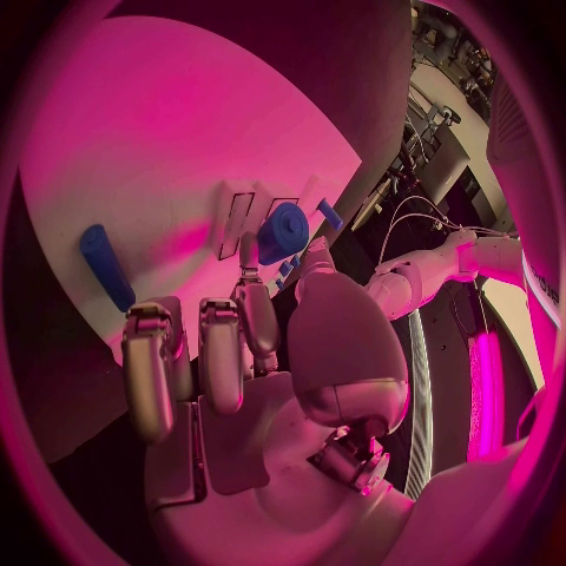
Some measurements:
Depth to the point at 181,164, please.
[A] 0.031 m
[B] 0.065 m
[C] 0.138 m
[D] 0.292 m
[B]
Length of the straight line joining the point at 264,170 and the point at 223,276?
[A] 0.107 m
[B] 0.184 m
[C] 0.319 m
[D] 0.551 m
[A]
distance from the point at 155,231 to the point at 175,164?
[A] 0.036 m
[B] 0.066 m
[A]
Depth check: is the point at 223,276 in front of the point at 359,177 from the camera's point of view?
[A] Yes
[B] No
[A]
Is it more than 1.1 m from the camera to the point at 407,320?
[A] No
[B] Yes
[B]
